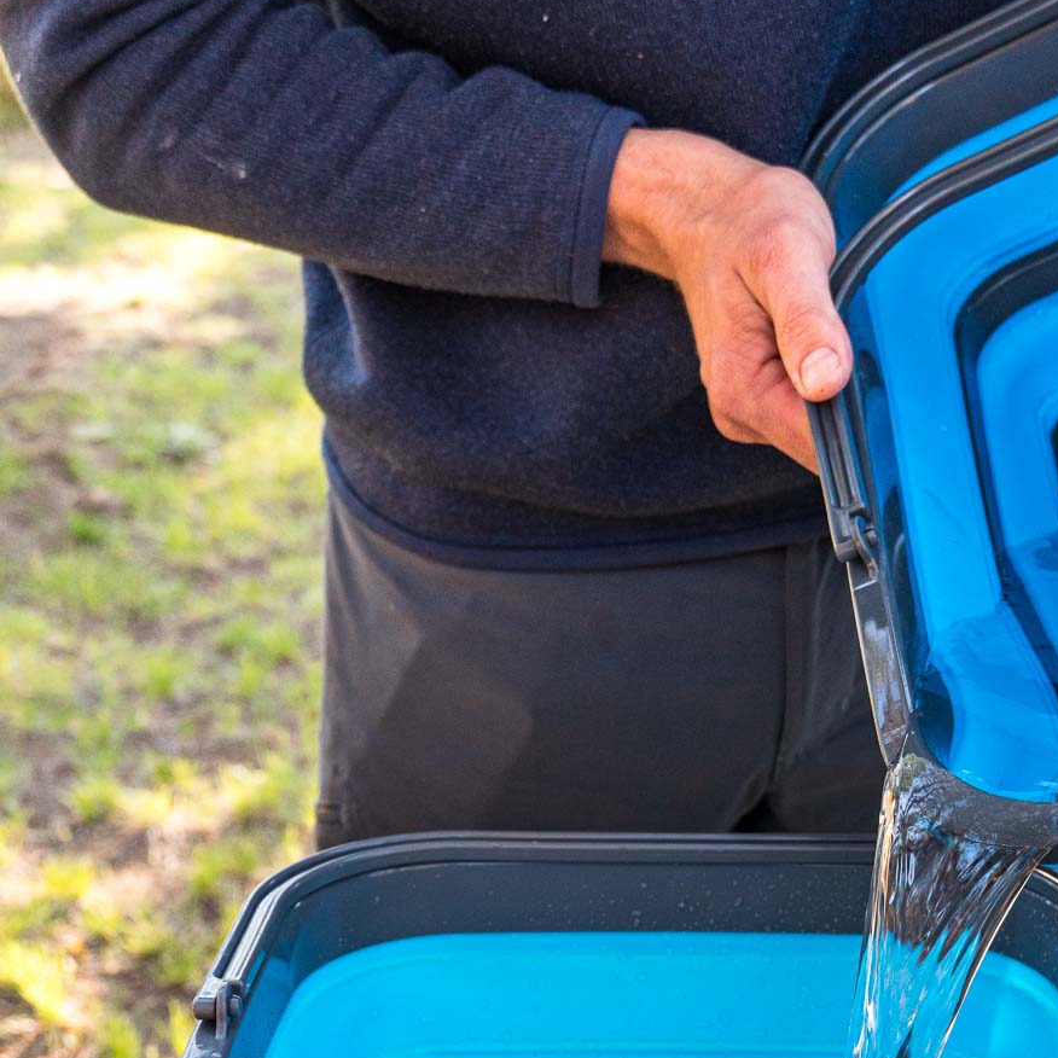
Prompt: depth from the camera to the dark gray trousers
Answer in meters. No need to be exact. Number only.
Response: 1.4

